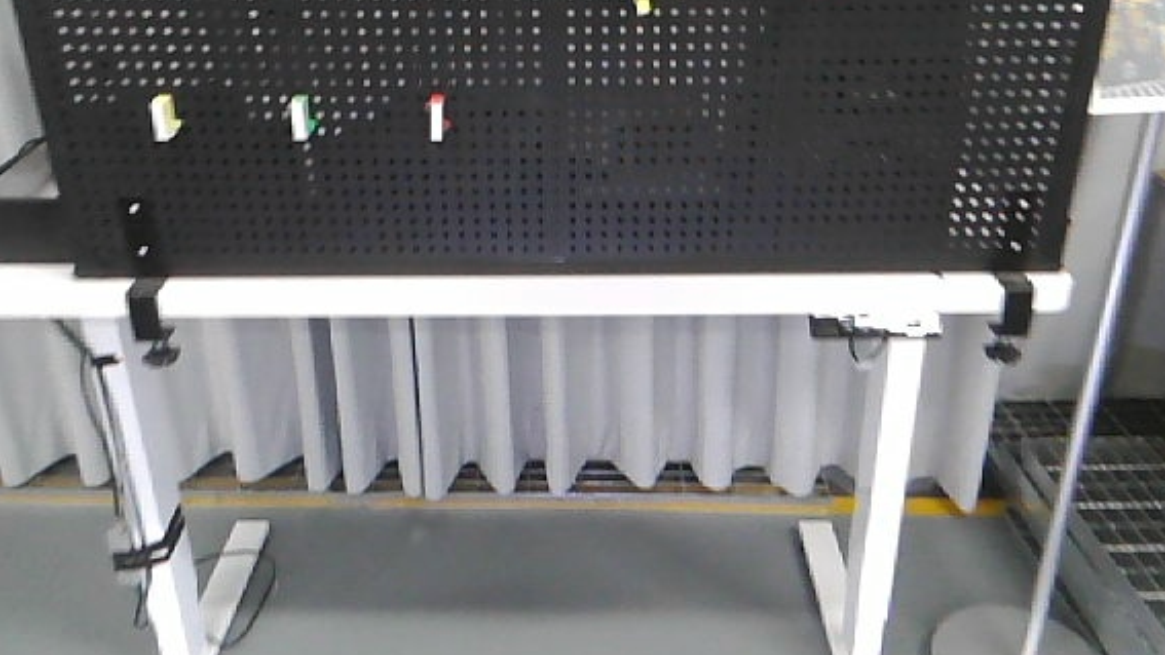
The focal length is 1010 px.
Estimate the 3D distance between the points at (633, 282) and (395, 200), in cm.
25.2
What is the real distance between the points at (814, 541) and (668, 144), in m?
1.165
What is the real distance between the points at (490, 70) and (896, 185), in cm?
41.0
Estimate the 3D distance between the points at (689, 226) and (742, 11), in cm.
21.7
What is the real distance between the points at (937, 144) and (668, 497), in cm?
123.8
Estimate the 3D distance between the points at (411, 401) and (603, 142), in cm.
103.5
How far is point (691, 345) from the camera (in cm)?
193.2
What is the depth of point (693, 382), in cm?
197.0
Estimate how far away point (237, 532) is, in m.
1.930
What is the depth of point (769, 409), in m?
1.978
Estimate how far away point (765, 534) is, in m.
1.948
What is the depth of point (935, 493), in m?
2.050
